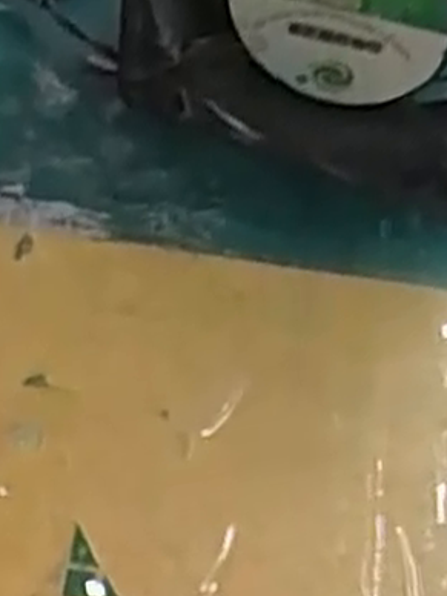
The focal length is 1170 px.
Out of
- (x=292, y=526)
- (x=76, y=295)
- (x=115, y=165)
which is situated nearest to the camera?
(x=292, y=526)

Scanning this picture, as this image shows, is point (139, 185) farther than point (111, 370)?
Yes

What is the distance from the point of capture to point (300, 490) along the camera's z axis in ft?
0.979

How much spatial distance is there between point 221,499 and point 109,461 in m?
0.031

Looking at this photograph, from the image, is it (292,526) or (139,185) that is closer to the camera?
(292,526)

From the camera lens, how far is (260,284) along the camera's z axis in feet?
1.097

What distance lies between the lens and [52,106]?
1.215 feet

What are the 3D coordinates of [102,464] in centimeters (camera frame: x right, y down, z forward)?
(-3.1, 4.3, 29.7)

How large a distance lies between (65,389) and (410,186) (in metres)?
0.121

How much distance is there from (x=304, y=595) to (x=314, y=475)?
1.31 inches

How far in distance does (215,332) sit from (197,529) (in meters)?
0.059

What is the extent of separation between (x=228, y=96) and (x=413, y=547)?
5.73 inches

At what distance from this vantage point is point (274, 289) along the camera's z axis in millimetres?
335

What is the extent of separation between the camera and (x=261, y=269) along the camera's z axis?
1.114 feet

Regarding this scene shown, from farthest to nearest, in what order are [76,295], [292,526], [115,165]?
[115,165] > [76,295] > [292,526]

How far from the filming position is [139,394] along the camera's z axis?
0.309m

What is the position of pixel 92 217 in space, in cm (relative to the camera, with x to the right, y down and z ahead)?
(-3.9, -2.4, 34.7)

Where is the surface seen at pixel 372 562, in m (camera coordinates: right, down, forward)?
(0.037, 0.066, 0.289)

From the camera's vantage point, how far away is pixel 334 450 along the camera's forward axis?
1.005 ft

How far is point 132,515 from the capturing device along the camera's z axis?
0.951 feet

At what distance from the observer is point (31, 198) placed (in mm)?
349

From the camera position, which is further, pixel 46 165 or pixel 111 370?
pixel 46 165

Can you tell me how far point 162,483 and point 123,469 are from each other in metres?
0.011
